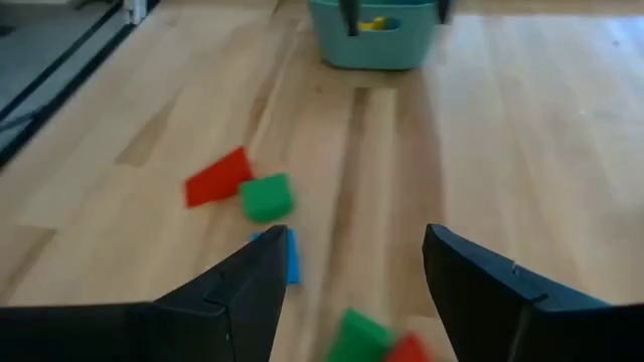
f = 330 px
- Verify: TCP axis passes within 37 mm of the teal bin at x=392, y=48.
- No
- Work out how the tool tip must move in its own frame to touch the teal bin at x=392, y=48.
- 55 mm right, then 66 mm up, then 269 mm forward
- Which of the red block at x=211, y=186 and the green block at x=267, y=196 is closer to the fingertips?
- The green block
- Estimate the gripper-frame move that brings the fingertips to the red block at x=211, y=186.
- 108 mm left, then 43 mm down, then 157 mm forward
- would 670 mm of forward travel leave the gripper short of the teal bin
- No
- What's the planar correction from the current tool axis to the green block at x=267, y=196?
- 58 mm left, then 43 mm down
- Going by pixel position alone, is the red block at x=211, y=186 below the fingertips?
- No
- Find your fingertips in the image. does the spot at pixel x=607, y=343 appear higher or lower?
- Lower
